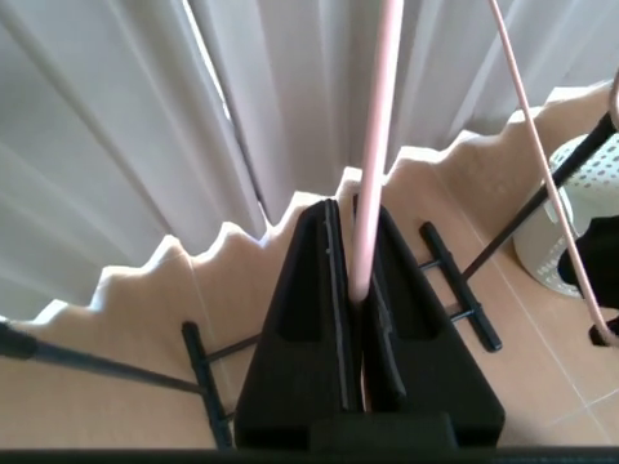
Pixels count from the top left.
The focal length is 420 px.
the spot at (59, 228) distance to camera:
37.7 inches
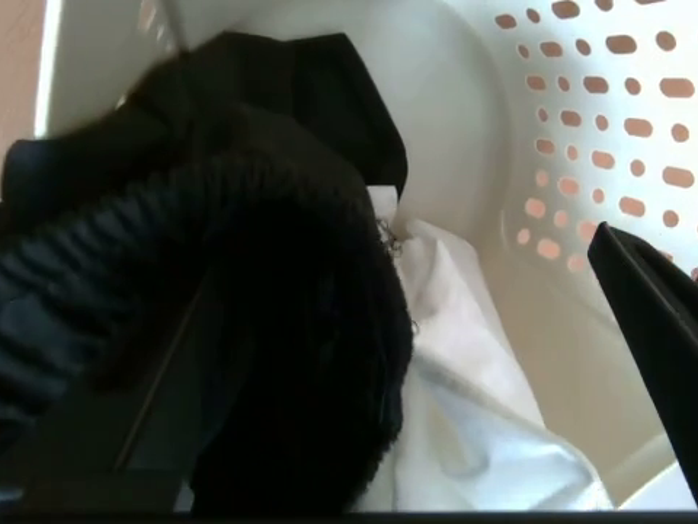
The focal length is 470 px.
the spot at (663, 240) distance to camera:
14.3 inches
